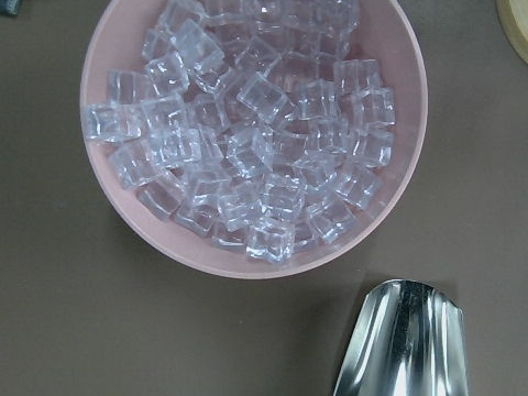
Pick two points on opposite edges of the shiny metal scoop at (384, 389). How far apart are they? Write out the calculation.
Real size ≈ 9.3 cm
Opposite edges: (334, 389), (466, 389)
Apparent size = 466 - 334 = 132 px
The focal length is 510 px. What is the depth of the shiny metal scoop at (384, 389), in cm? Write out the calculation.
Depth = focal length × real size / apparent size = 510 × 9.3 / 132 = 35.9 cm
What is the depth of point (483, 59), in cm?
37.5
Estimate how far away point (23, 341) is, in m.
0.400
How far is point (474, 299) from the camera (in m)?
0.383
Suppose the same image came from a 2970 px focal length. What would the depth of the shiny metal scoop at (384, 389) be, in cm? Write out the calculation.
Depth = focal length × real size / apparent size = 2970 × 9.3 / 132 = 209.3 cm
